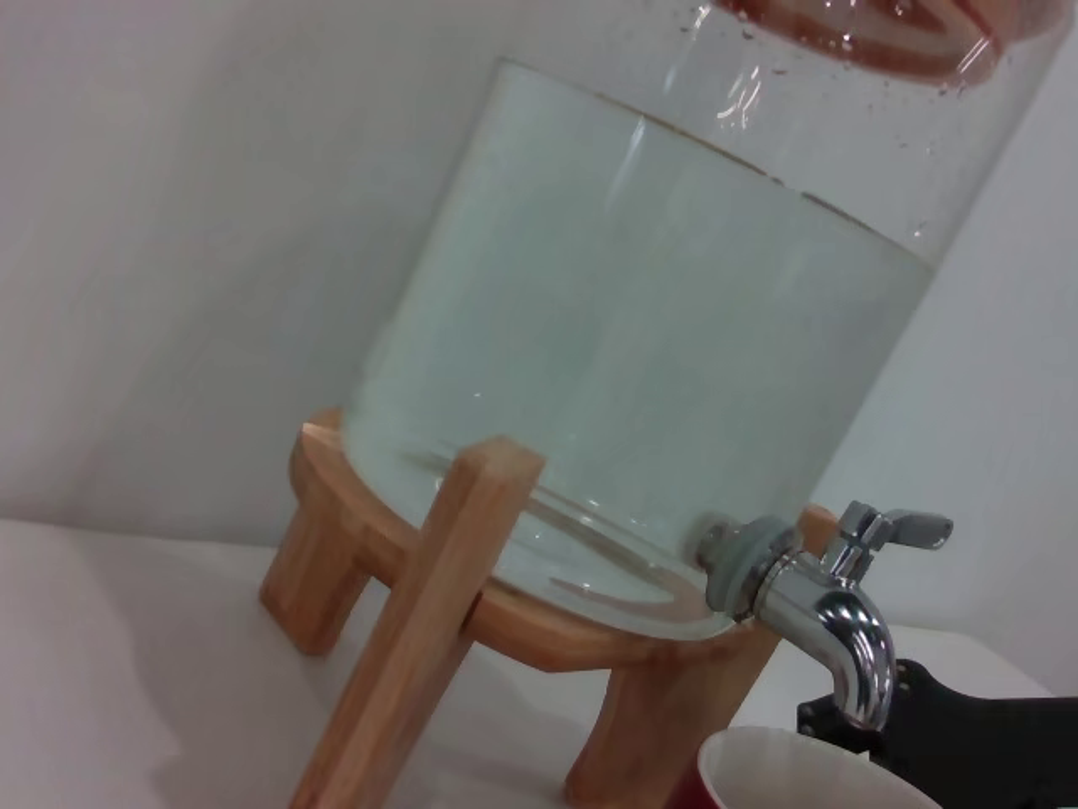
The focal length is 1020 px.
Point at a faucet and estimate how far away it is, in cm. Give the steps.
Location: (811, 599)
Edge pixels: (698, 551), (879, 614)
Span in the image = √((879 − 698)² + (614 − 551)²) = 192 px
Actual span ≈ 5.0 cm
Depth = focal length × actual span ÷ span in the image = 1020 × 5.0 ÷ 192 = 26.6 cm
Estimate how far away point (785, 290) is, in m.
0.266
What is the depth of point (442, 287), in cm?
29.3
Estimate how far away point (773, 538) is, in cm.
28.5
